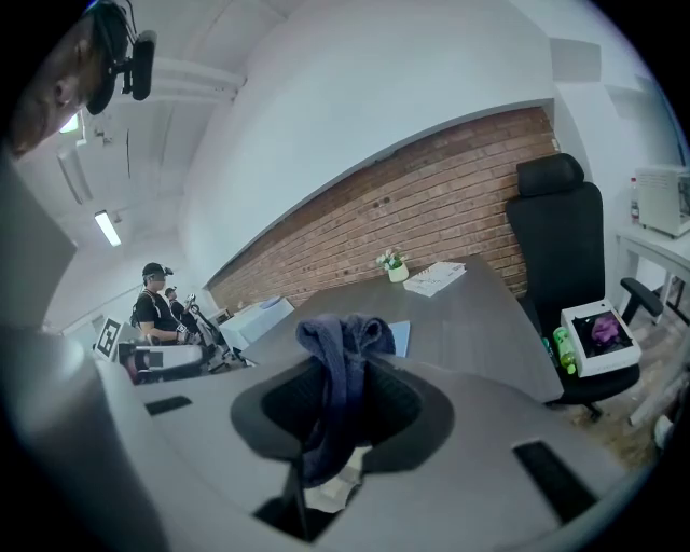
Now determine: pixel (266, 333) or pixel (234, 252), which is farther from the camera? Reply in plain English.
Comparing pixel (266, 333) with pixel (234, 252), the object at greater depth is pixel (234, 252).
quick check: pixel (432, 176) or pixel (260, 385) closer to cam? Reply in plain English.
Measured from the camera, the closer of pixel (432, 176) and pixel (260, 385) is pixel (260, 385).
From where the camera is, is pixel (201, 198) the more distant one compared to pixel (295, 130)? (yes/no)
Yes
